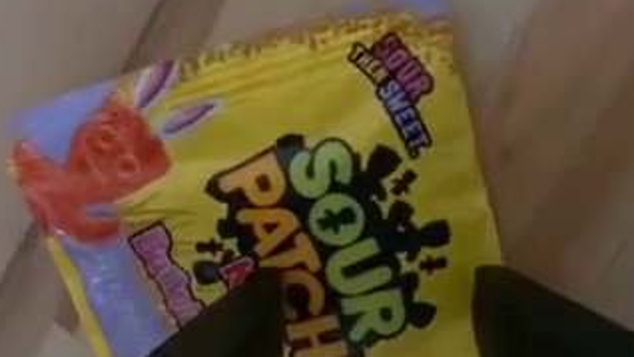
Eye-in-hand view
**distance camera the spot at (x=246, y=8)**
about 4 inches

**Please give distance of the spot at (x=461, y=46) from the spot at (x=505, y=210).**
about 1 inch

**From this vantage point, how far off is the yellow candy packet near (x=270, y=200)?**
about 4 inches

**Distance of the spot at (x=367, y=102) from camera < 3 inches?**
no

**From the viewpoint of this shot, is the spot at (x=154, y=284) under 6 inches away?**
yes

